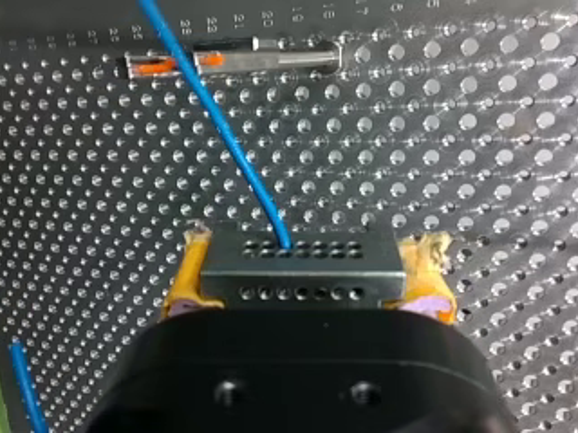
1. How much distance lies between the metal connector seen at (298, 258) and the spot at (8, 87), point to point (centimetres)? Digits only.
41.2
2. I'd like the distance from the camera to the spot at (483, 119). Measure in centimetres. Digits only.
30.2
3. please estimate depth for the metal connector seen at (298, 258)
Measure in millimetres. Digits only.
117
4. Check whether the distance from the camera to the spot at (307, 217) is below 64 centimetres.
Yes.
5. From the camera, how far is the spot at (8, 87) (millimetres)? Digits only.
441
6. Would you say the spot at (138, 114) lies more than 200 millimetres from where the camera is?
Yes.
